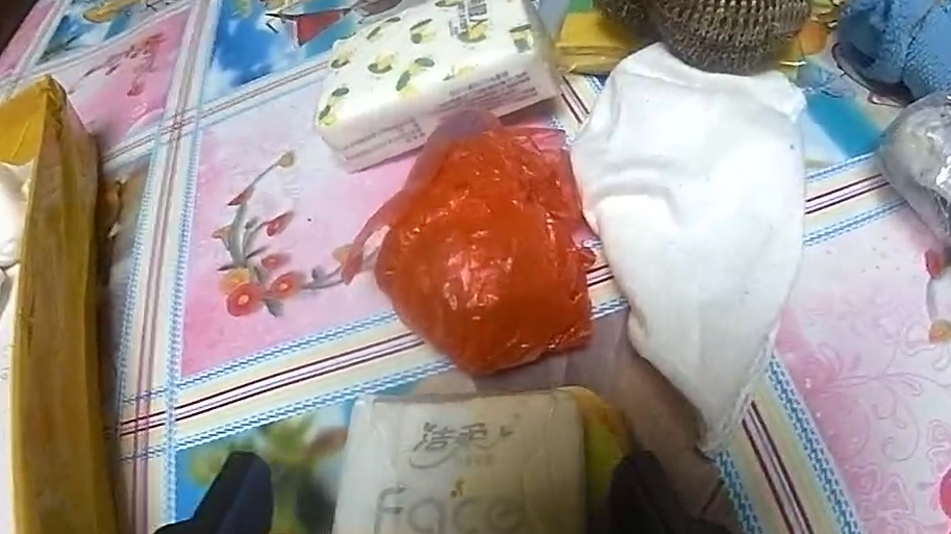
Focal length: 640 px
If the camera panned right, would the yellow-walled cardboard box at (65, 258)'s distance from the centre of the view grow?
[A] no
[B] yes
Answer: B
Would tapping the white folded cloth at (695, 217) from the right move it closer to the middle of the image?
[A] no
[B] yes
Answer: B
